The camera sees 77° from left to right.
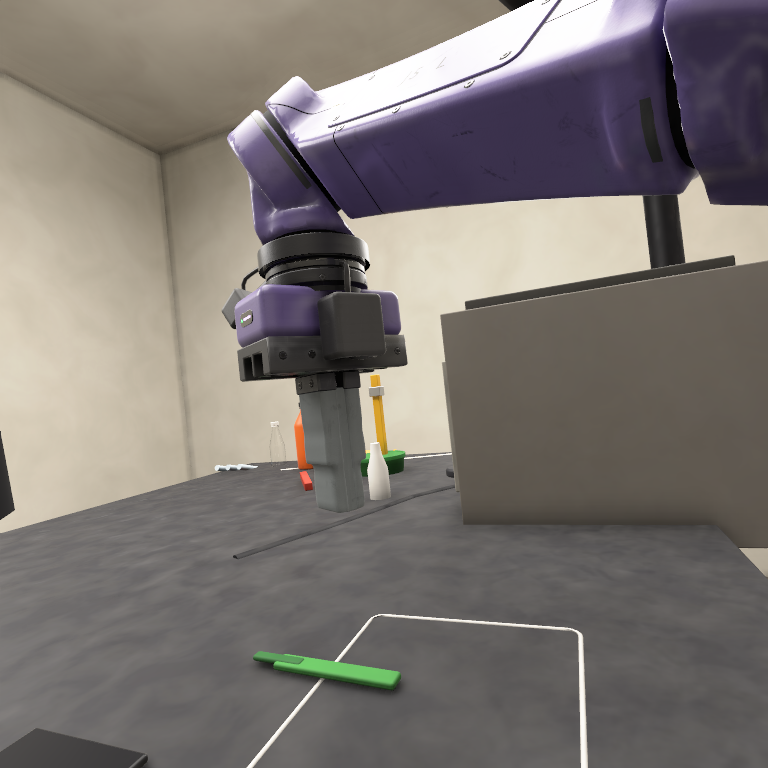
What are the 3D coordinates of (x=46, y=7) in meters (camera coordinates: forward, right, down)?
(2.075, -1.460, -1.629)

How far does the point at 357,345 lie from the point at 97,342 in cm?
298.2

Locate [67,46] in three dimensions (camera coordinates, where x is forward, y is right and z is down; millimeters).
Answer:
(2300, -1518, -1618)

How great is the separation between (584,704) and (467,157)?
0.283m

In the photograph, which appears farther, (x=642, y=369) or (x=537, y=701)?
(x=642, y=369)

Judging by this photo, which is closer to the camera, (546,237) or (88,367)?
(546,237)

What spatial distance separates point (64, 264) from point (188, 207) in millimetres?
941

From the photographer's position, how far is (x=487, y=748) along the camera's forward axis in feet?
0.778

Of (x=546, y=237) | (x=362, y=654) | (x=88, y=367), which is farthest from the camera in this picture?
(x=88, y=367)

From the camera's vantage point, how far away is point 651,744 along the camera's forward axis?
0.229m

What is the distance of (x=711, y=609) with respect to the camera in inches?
13.60

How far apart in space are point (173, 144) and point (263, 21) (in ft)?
4.186

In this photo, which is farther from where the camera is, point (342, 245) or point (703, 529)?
point (703, 529)

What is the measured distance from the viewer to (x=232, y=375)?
3156 mm

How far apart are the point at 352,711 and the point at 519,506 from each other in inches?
14.58

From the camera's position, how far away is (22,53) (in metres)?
2.313

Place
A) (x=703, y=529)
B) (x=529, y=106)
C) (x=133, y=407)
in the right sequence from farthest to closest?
(x=133, y=407), (x=703, y=529), (x=529, y=106)

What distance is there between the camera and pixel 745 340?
1.658 feet

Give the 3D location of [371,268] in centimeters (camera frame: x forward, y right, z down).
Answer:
(277.7, -7.2, -66.9)

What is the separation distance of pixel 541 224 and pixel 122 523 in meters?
2.281

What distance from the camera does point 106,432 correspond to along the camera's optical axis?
9.001 feet

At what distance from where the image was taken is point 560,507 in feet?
1.891

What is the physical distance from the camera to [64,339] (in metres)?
2.573
